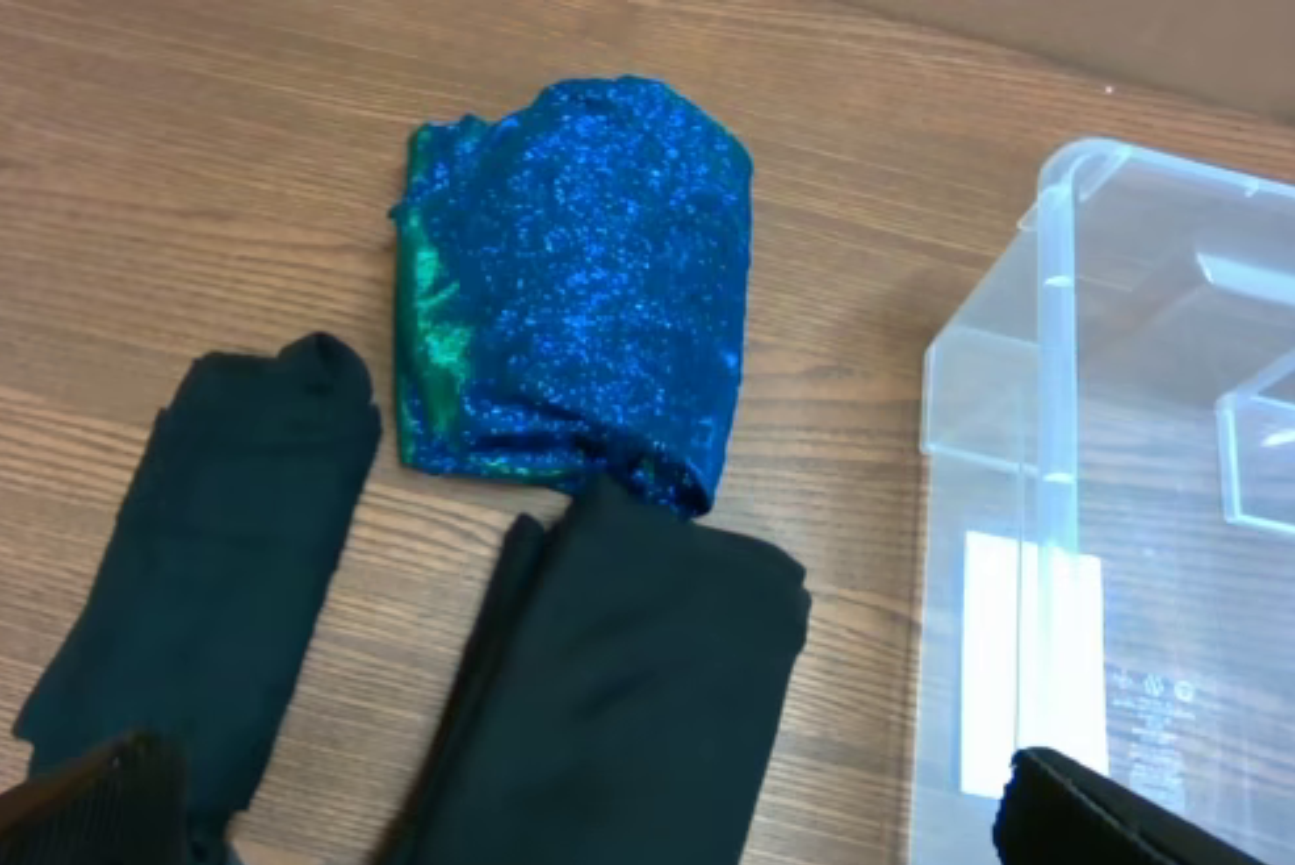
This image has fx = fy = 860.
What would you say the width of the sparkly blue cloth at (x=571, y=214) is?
I'd estimate 160 millimetres.
